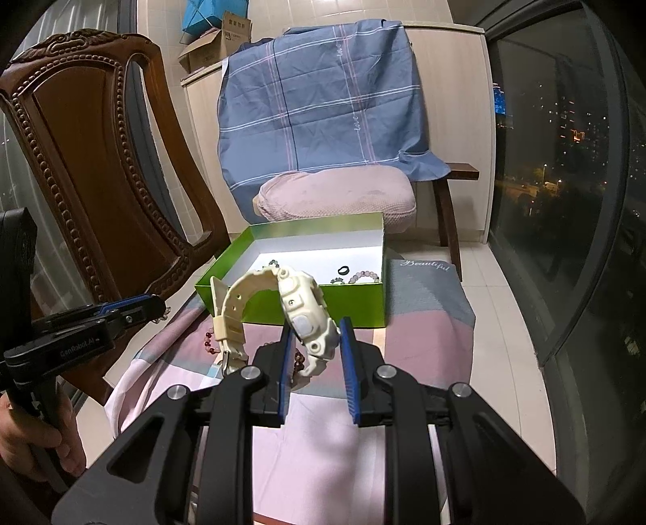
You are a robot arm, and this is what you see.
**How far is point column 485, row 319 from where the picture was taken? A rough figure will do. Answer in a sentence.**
From where the picture was taken, point column 485, row 319 is about 29 in away.

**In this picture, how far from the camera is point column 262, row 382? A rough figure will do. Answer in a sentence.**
Point column 262, row 382 sits 3 in from the camera.

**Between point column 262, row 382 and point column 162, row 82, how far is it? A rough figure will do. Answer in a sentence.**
distance from point column 162, row 82 to point column 262, row 382 is roughly 21 in

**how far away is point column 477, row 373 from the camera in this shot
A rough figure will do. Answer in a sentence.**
Point column 477, row 373 lies at roughly 23 in from the camera.

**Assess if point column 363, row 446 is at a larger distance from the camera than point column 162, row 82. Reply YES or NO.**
NO.

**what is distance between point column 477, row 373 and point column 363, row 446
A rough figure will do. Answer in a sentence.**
The real-world distance between point column 477, row 373 and point column 363, row 446 is approximately 24 in.

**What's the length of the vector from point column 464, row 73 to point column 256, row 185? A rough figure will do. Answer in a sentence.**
Point column 256, row 185 lies at a distance from point column 464, row 73 of about 42 in.

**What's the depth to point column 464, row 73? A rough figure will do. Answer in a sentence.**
The depth of point column 464, row 73 is 27 in.

